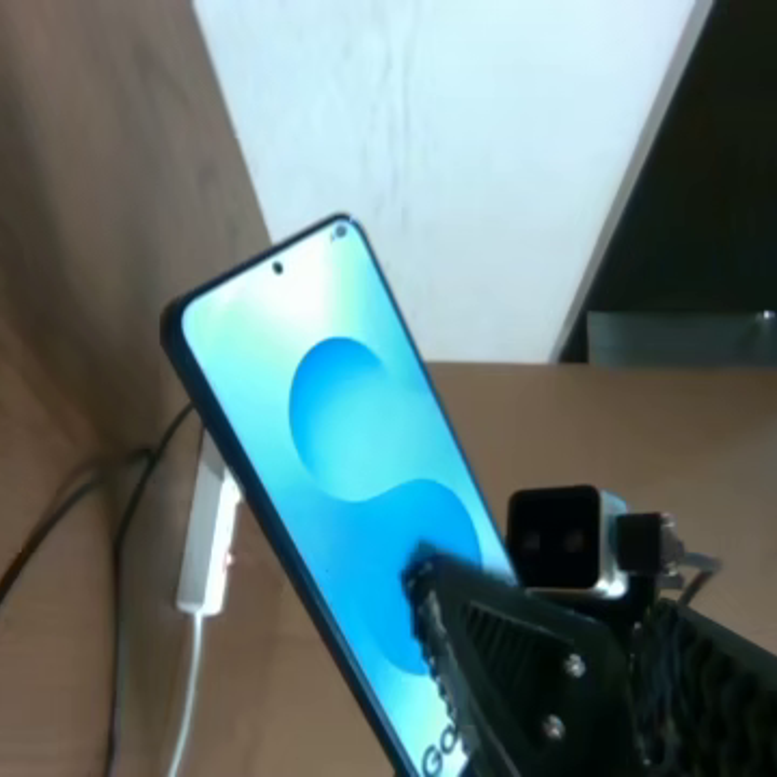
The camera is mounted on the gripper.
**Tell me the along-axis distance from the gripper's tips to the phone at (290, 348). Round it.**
The along-axis distance from the fingertips to the phone at (290, 348) works out to 10 cm.

